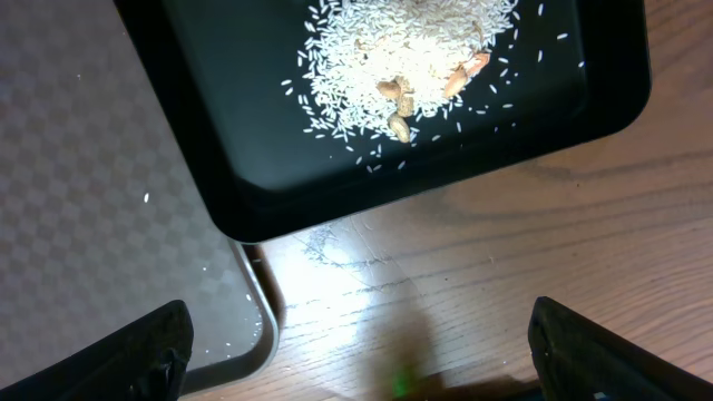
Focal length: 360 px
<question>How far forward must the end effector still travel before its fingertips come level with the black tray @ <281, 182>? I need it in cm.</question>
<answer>16.7</answer>
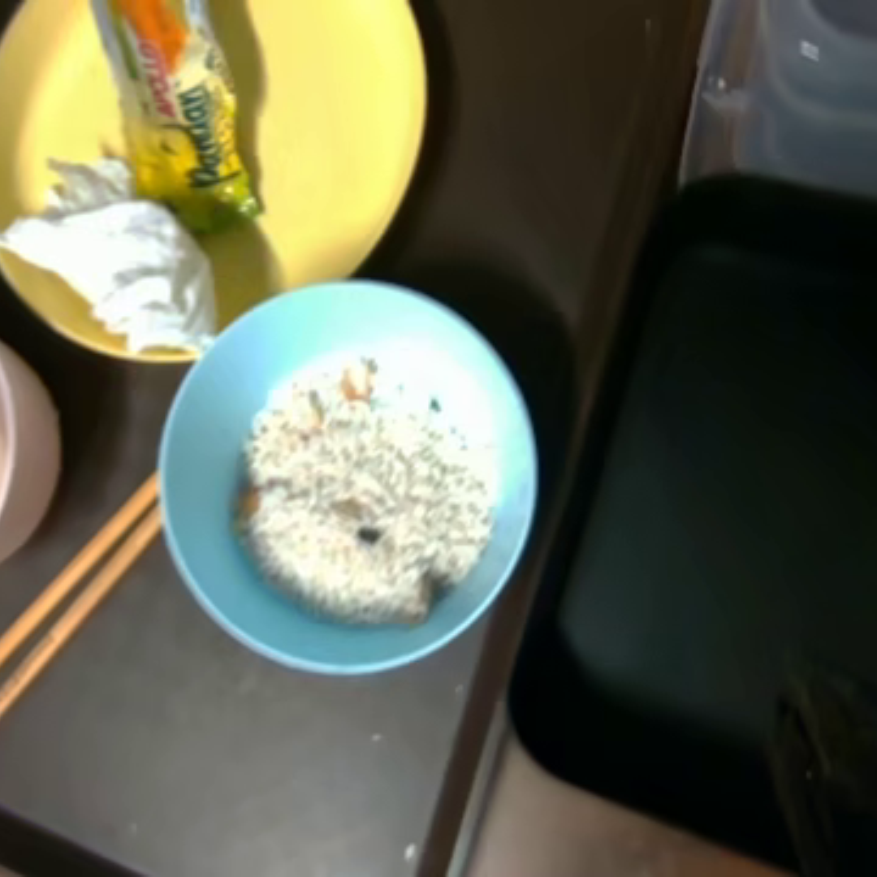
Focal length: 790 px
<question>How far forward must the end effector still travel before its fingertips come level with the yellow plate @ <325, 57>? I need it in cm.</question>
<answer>26.2</answer>
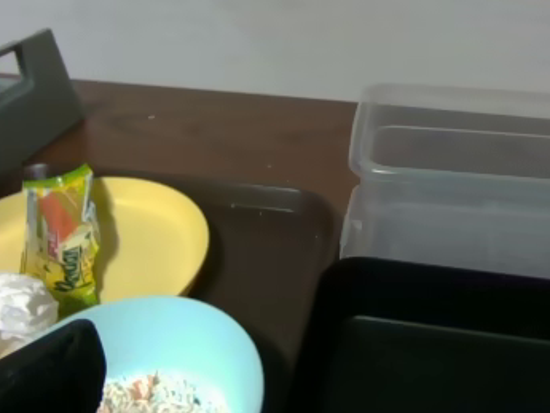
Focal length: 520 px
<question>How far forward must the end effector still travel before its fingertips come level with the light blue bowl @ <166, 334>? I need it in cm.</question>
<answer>14.1</answer>
